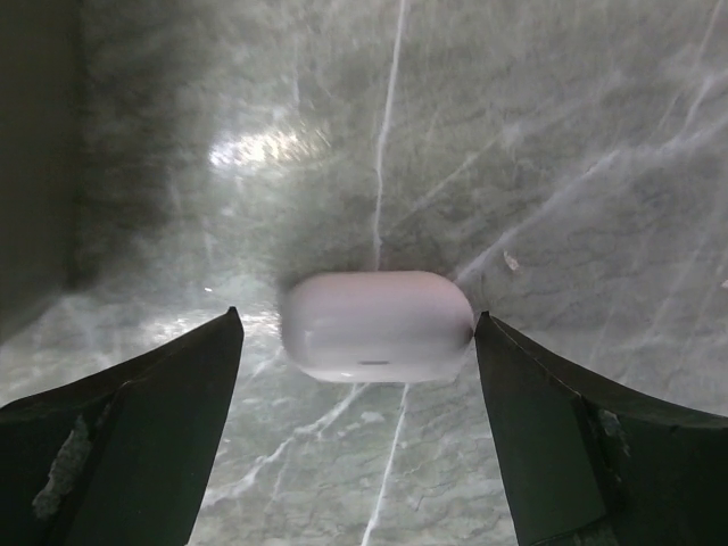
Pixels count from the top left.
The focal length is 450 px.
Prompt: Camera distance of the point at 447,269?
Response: Approximately 16 cm

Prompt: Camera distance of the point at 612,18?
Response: Approximately 14 cm

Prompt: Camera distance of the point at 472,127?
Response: Approximately 15 cm

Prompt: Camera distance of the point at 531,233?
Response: Approximately 16 cm

